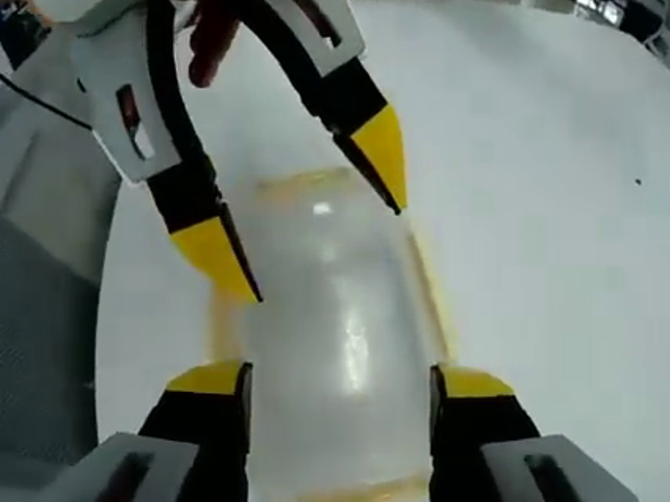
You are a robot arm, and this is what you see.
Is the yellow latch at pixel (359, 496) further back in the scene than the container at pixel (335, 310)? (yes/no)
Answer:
no
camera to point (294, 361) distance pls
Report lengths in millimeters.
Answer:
218 mm
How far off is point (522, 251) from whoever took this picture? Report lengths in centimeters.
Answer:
24.7 cm
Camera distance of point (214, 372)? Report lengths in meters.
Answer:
0.101 m
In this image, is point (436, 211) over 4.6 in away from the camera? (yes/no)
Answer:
yes
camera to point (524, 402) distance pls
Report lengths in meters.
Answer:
0.193 m
